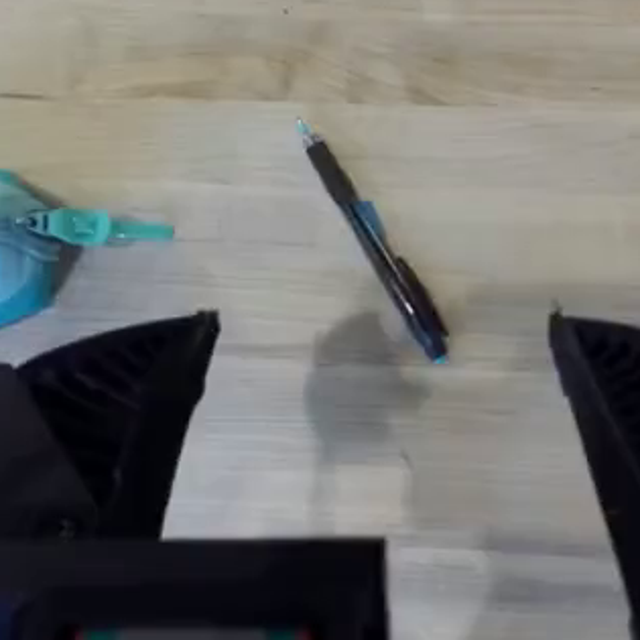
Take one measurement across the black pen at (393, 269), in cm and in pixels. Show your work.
True span: about 14.3 cm
Edges: (306, 124), (446, 358)
Span in pixels = sqrt((446 - 306)^2 + (358 - 124)^2) = 273 px
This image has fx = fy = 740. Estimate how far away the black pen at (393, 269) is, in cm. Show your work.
Depth = focal length * true span / span in pixels = 740 * 14.3 / 273 = 38.8 cm
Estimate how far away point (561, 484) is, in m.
0.369
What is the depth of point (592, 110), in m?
0.387
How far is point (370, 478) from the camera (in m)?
0.376
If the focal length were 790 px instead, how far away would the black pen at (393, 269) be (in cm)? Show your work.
Depth = focal length * true span / span in pixels = 790 * 14.3 / 273 = 41.4 cm
